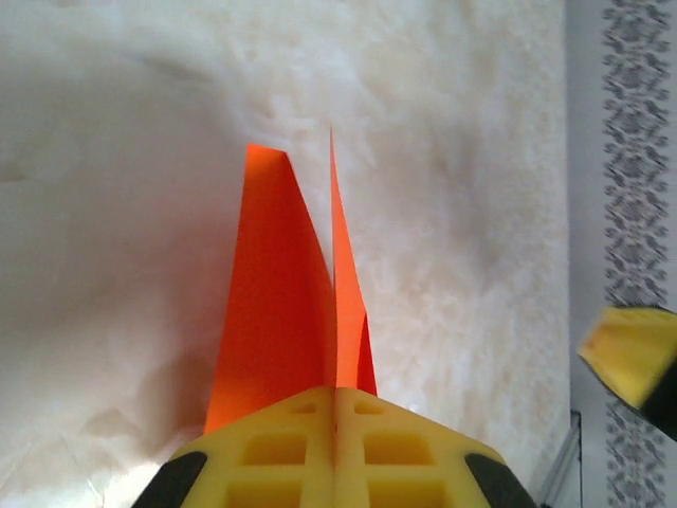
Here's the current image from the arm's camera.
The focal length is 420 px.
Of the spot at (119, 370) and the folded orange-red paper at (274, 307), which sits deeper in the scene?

The more distant is the folded orange-red paper at (274, 307).

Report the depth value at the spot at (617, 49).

Close to 555 millimetres.

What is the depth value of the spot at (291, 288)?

Roughly 149 millimetres.

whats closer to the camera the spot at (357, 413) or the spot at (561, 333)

The spot at (357, 413).

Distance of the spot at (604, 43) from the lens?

I'd say 562 millimetres.

